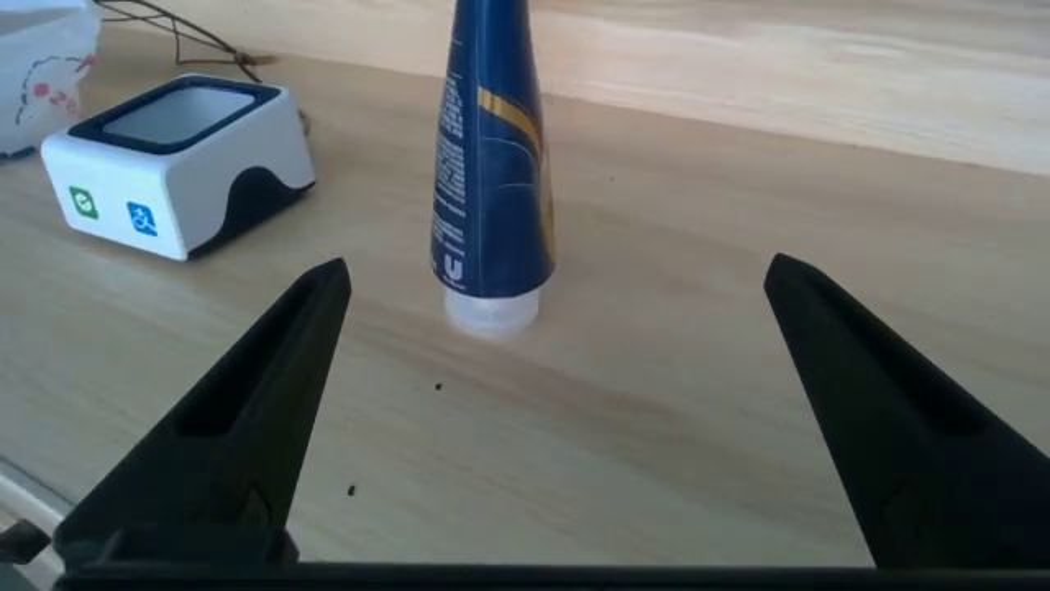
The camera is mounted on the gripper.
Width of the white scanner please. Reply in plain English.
Approximately 15.1 cm.
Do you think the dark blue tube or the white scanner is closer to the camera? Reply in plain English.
the dark blue tube
